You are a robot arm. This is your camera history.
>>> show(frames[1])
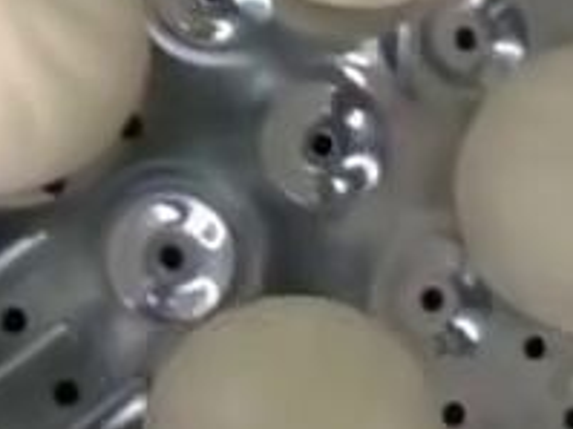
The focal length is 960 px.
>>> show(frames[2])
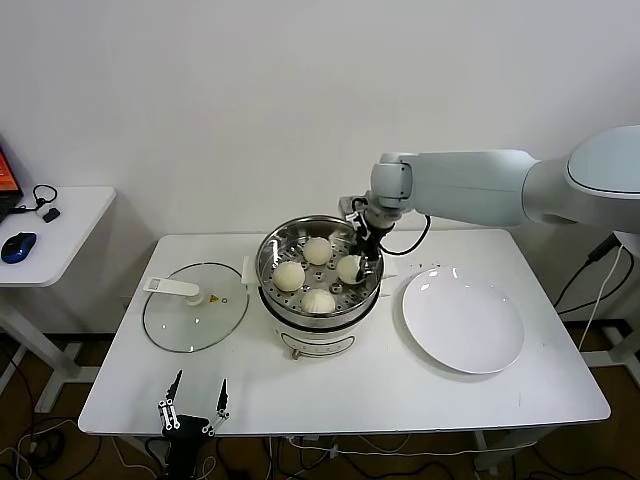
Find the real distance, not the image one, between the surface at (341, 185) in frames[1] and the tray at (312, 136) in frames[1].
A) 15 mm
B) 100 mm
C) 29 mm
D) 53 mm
A
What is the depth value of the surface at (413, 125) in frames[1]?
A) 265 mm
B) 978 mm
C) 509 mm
A
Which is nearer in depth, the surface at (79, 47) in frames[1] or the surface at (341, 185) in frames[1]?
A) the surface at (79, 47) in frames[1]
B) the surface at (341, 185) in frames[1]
A
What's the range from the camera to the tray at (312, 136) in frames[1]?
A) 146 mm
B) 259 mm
B
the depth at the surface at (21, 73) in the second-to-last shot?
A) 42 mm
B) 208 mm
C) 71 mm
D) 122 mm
B
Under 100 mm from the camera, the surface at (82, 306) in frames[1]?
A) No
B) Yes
A
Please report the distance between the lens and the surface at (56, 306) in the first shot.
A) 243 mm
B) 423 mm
A
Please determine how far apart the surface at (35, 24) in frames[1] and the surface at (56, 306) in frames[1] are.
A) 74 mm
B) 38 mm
A
